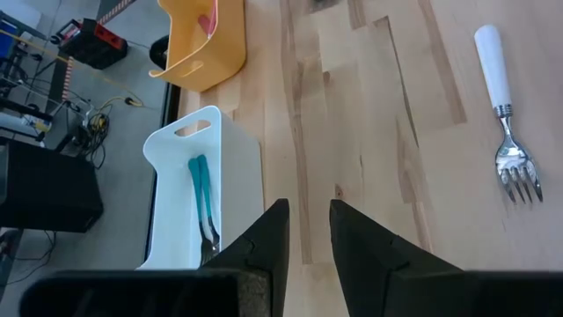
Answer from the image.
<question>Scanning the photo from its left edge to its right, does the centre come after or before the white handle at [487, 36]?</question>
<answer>before</answer>
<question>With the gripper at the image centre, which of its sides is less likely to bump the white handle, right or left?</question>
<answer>left</answer>
